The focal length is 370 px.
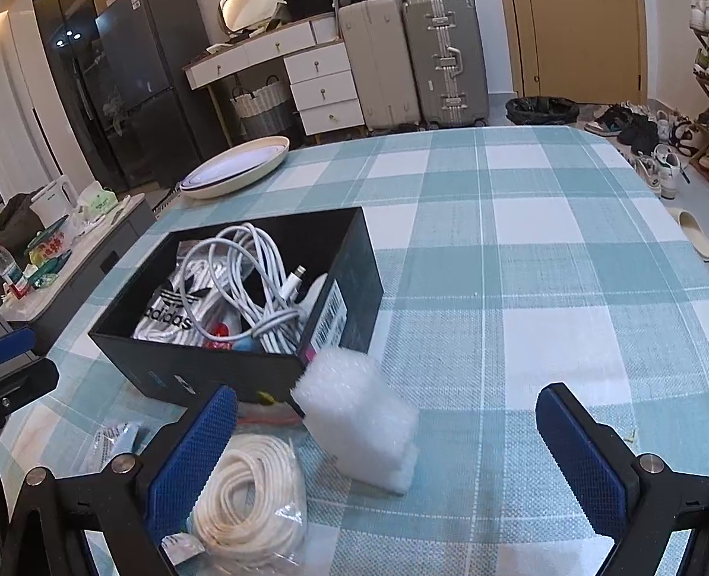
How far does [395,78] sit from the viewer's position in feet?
5.172

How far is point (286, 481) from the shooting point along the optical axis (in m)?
0.161

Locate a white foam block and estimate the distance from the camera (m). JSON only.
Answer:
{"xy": [358, 421], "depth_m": 0.113}

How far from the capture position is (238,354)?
15.6 centimetres

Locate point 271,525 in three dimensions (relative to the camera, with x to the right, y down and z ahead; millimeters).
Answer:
(-42, 111, 142)

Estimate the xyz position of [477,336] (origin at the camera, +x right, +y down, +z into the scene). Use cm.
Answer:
(7.7, 3.1, 21.9)

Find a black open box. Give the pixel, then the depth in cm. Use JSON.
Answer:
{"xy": [228, 373], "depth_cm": 17.2}

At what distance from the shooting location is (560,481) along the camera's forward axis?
0.138 m

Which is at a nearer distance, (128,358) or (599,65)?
(128,358)

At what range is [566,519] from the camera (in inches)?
4.81

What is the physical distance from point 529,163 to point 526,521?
1.243 ft

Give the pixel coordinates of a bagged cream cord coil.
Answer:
(252, 498)

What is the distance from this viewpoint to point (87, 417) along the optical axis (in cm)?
24.5

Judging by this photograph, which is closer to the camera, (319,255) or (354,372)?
(354,372)

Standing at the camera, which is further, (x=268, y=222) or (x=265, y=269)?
(x=268, y=222)

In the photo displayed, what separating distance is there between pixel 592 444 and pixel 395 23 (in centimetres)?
183.2

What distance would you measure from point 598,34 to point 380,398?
2465 millimetres

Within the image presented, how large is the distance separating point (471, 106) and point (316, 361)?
1801 mm

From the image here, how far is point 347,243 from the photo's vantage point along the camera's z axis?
200mm

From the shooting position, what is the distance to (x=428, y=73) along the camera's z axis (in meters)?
1.510
